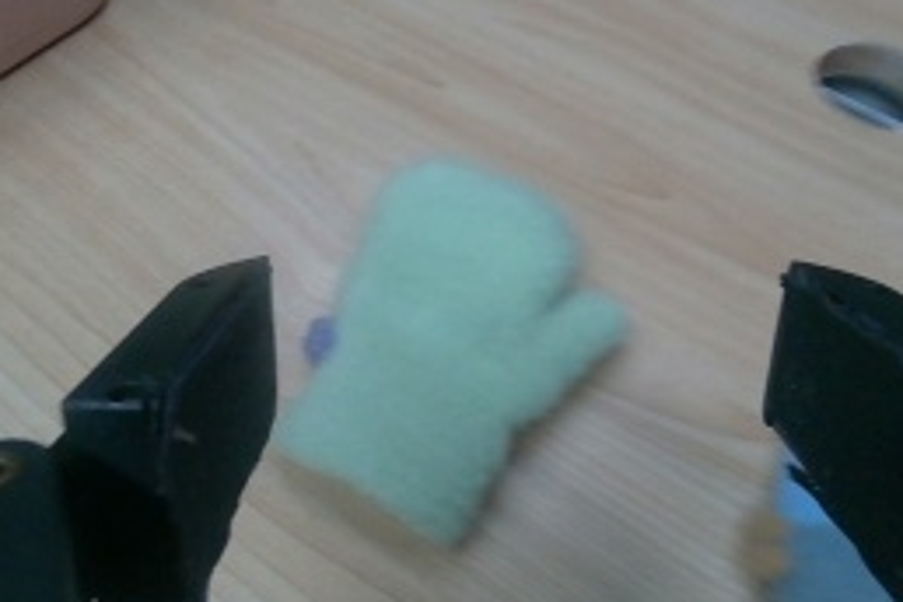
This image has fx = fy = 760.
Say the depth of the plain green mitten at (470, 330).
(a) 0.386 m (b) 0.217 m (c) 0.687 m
(b) 0.217 m
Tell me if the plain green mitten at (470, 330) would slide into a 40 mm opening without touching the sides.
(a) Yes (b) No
(b) No
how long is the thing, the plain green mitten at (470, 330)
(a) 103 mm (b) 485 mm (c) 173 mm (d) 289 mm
(a) 103 mm
